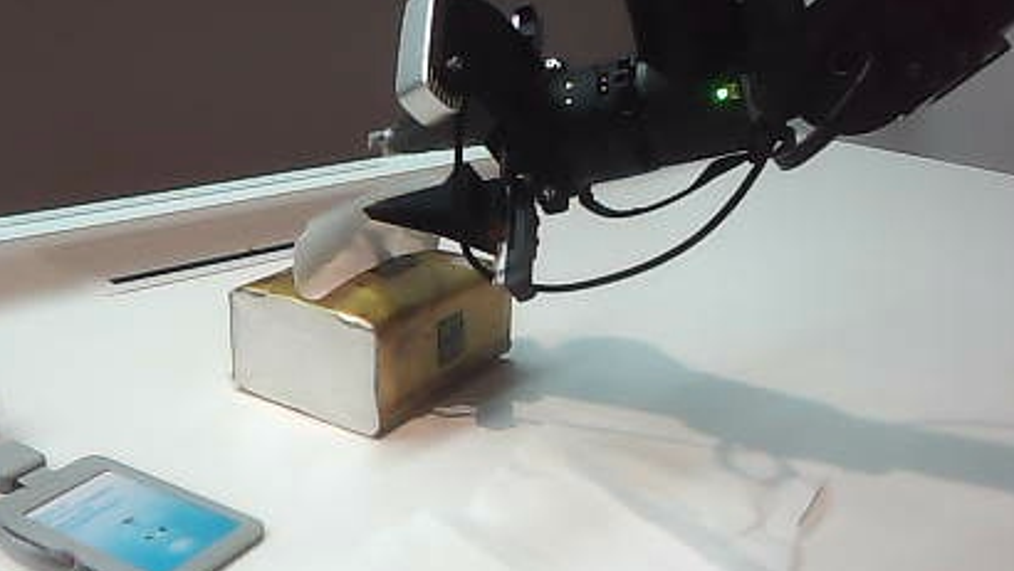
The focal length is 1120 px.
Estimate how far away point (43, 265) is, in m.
0.787
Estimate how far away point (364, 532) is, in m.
0.478
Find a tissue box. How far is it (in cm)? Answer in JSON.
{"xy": [367, 354], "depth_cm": 54.8}
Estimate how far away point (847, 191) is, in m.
1.046
